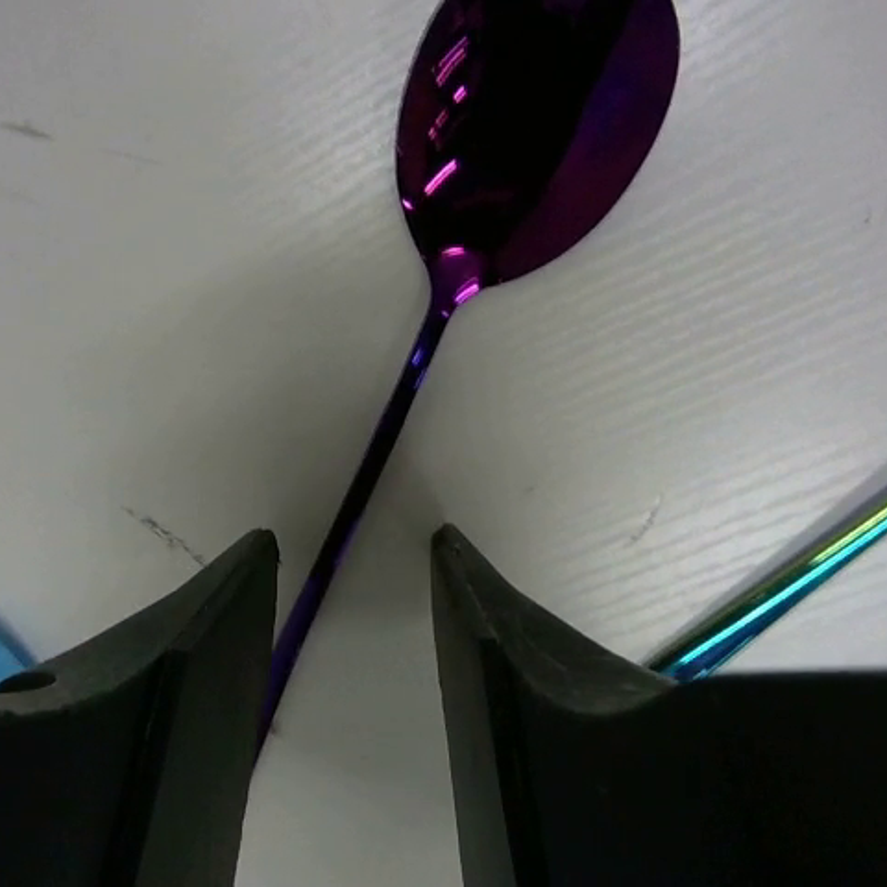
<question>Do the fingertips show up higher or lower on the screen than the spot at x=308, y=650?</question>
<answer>Higher</answer>
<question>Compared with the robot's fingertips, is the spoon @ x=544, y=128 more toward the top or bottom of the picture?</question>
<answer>Top</answer>
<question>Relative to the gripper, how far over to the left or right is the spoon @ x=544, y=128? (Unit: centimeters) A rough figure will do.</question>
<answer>Right 3 cm</answer>
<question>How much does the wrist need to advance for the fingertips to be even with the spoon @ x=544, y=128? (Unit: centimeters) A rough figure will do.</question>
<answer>About 4 cm</answer>
